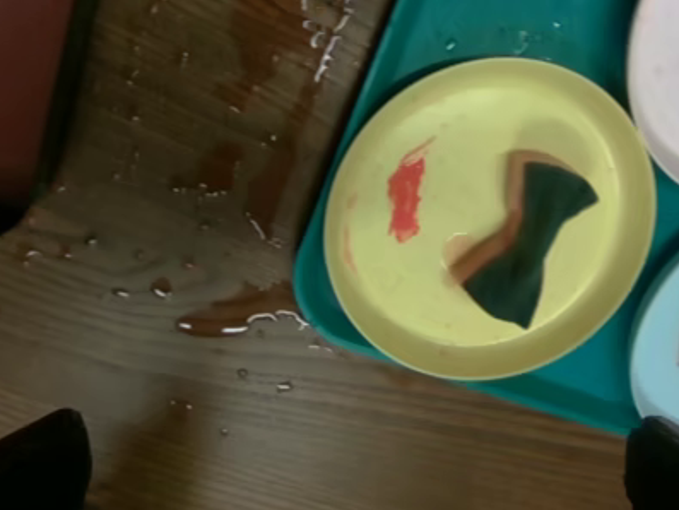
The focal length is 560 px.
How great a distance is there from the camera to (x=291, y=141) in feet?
0.988

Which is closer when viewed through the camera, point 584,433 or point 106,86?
point 106,86

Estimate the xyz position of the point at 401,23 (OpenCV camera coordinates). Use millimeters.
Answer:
(31, -117, 277)

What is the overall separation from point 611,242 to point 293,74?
0.687 feet

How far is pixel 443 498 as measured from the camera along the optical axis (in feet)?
1.296

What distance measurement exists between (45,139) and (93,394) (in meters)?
0.158

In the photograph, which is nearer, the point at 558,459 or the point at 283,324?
the point at 283,324

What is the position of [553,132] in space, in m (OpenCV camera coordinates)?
(0.119, -0.068, 0.304)

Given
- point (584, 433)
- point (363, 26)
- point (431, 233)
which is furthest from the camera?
point (584, 433)

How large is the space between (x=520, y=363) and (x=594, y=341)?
2.28 inches

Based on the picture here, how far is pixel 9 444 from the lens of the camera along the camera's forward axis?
0.261 feet

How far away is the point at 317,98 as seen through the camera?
0.294 m

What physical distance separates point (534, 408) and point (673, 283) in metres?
0.116

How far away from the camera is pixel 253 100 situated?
0.292 m

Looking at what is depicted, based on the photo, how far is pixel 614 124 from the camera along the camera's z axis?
0.294 meters

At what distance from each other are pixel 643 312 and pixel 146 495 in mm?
344

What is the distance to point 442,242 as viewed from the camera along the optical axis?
1.060ft

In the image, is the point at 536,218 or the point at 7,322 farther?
the point at 7,322

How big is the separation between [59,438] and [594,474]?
406mm

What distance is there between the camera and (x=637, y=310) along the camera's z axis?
349 mm

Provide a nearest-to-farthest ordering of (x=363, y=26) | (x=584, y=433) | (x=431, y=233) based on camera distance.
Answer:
(x=363, y=26), (x=431, y=233), (x=584, y=433)

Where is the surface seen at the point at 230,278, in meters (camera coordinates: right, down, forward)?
(-0.063, 0.013, 0.327)

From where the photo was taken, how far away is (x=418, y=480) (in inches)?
15.25
